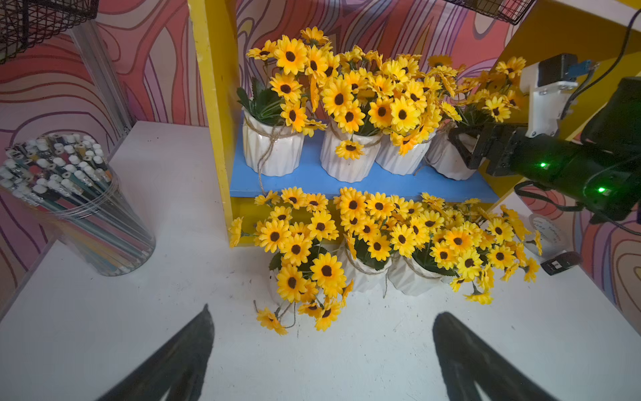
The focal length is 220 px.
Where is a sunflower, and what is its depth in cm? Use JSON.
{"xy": [290, 53], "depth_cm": 23.8}
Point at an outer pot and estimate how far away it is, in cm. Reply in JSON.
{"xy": [350, 170], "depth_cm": 34.7}
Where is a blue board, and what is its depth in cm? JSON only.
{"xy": [310, 177], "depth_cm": 35.9}
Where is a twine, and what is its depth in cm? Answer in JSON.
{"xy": [274, 135], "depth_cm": 29.2}
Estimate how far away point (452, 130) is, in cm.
38.4
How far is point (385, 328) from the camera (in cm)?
37.2
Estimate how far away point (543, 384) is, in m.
0.365
